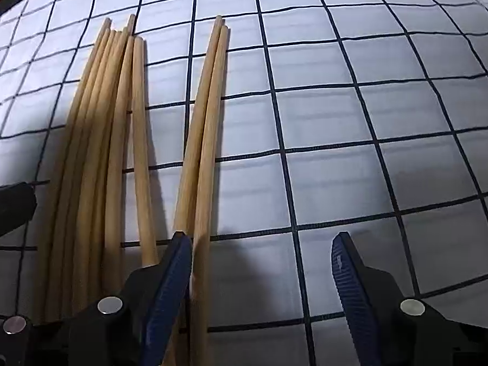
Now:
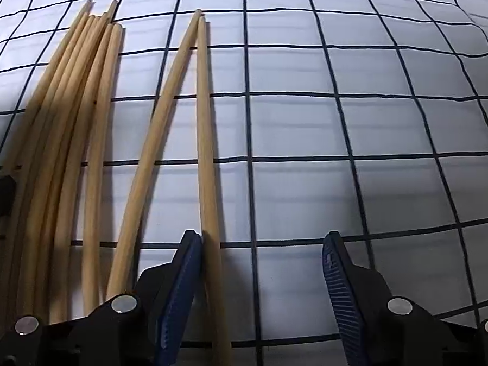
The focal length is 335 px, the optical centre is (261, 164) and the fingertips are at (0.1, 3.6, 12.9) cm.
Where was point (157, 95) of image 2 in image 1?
[187, 100]
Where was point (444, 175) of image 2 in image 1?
[463, 149]
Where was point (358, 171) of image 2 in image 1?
[383, 153]
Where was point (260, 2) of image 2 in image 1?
[273, 3]
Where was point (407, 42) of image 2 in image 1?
[416, 27]
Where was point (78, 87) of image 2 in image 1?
[110, 100]
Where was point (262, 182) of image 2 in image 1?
[296, 171]
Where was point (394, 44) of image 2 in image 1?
[404, 30]
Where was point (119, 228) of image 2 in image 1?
[170, 227]
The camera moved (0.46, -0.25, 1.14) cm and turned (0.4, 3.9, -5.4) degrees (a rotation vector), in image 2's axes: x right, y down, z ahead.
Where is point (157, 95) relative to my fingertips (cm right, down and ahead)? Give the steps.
Same point in image 1: (187, 100)
Lens distortion: too large to triangulate
Depth by eye ~ 16.8 cm
Right of the camera ~ -5.5 cm
Down from the camera ~ -3.7 cm
Offset = (right, down, depth) - fingertips = (-5.5, -3.7, 16.8) - (0.1, 3.6, 12.9) = (-5.6, -7.3, 3.9) cm
Between the fingers? no
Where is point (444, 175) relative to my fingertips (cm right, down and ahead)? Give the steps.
Same point in image 1: (463, 149)
Lens distortion: too large to triangulate
Depth by eye ~ 14.8 cm
Right of the camera ~ 9.1 cm
Down from the camera ~ 0.5 cm
Offset = (right, down, depth) - fingertips = (9.1, 0.5, 14.8) - (0.1, 3.6, 12.9) = (9.0, -3.1, 1.9) cm
Between the fingers? no
